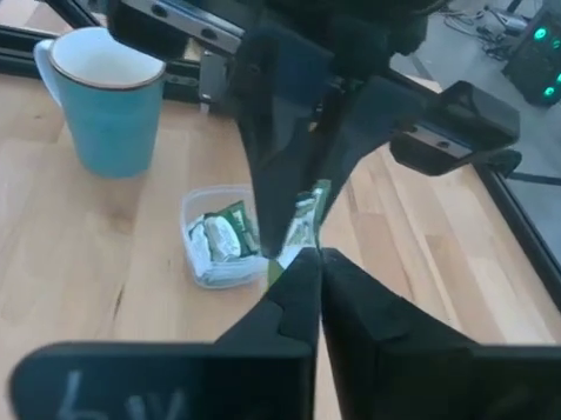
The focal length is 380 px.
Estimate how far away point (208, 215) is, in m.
0.332
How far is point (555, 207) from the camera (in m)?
2.259
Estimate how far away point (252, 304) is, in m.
0.353
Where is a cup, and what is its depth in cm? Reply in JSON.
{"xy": [102, 78], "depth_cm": 31.8}
